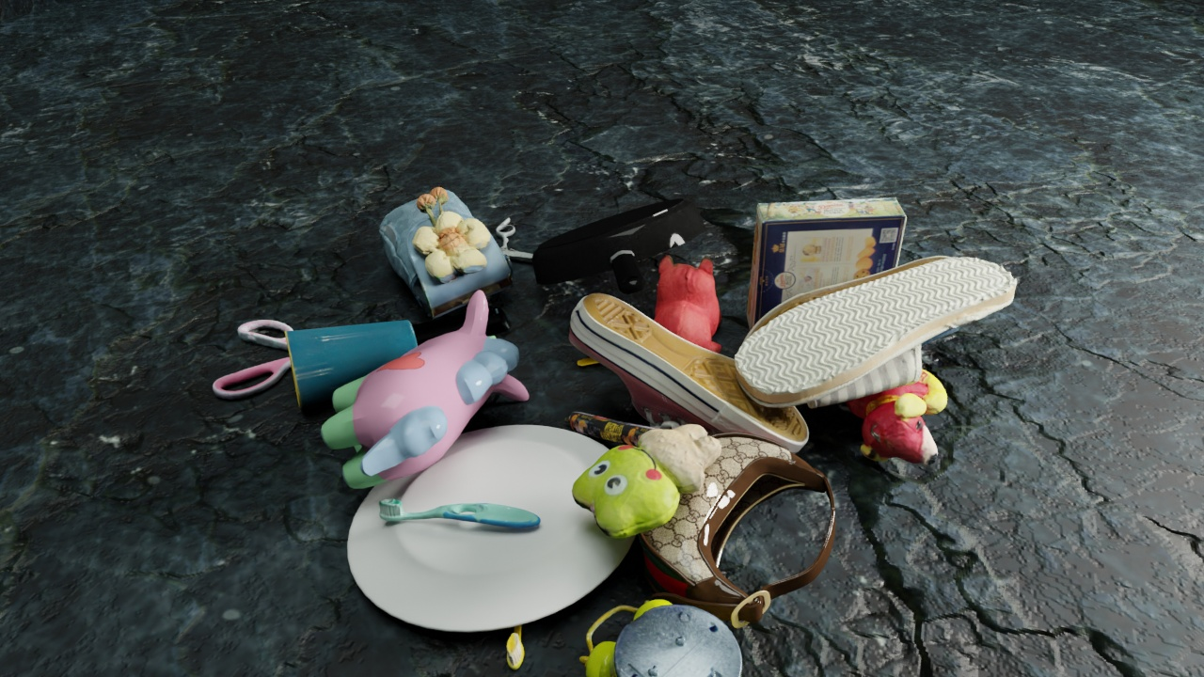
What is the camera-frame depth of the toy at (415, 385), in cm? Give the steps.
Opposite edges: (343, 473), (519, 350)
Physical span across the line of sight ~ 19.1 cm
Span in pixels = sqrt((519 - 343)**2 + (473 - 350)**2) = 215 px
Focal length ~ 860 px
Depth = focal length * physical span / span in pixels = 860 * 19.1 / 215 = 76.4 cm
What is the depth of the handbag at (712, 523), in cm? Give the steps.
Opposite edges: (787, 450), (669, 601)
Physical span across the line of sight ~ 14.7 cm
Span in pixels = sqrt((787 - 669)**2 + (601 - 450)**2) = 192 px
Depth = focal length * physical span / span in pixels = 860 * 14.7 / 192 = 65.8 cm
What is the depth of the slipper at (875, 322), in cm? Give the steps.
Opposite edges: (735, 370), (1017, 286)
Physical span across the line of sight ~ 26.4 cm
Span in pixels = sqrt((1017 - 735)**2 + (370 - 286)**2) = 294 px
Depth = focal length * physical span / span in pixels = 860 * 26.4 / 294 = 77.2 cm
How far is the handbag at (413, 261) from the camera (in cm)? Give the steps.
Opposite edges: (406, 202), (465, 303)
Physical span across the line of sight ~ 13.7 cm
Span in pixels = sqrt((465 - 406)**2 + (303 - 202)**2) = 117 px
Depth = focal length * physical span / span in pixels = 860 * 13.7 / 117 = 100.7 cm
